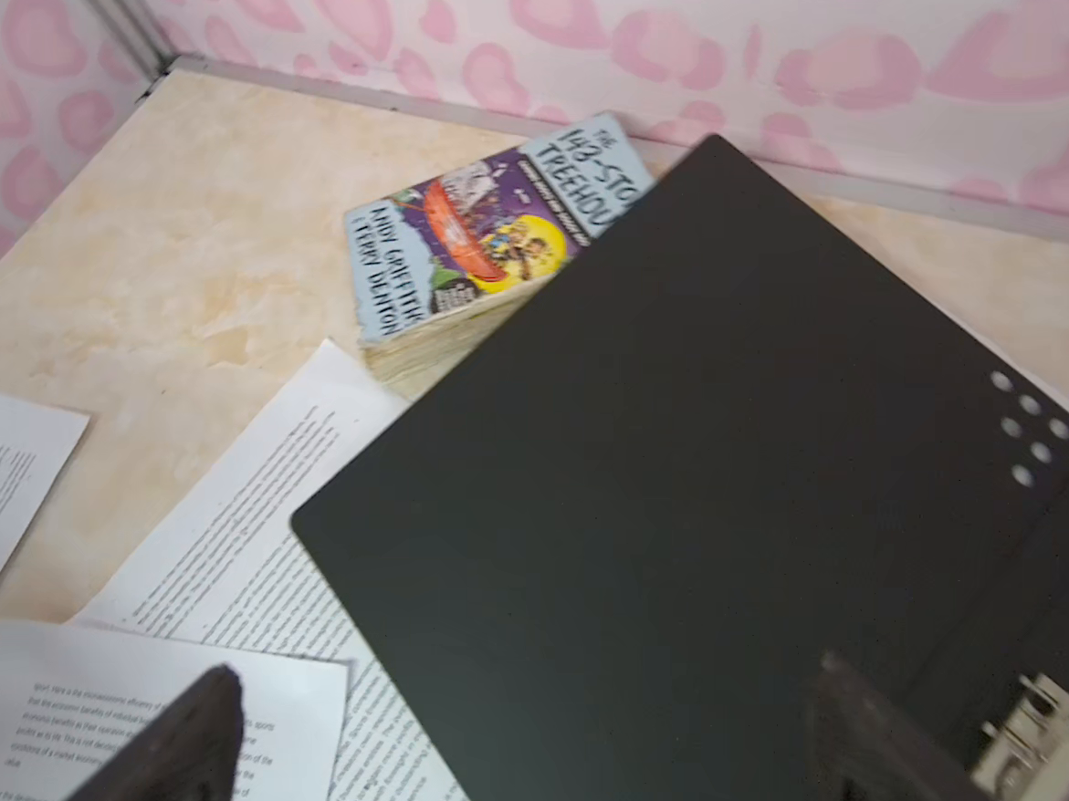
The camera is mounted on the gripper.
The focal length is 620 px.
Of the metal clip and the colourful paperback book, the one farther from the camera is the colourful paperback book.
Judging from the image, the colourful paperback book is about 0.188 m long.
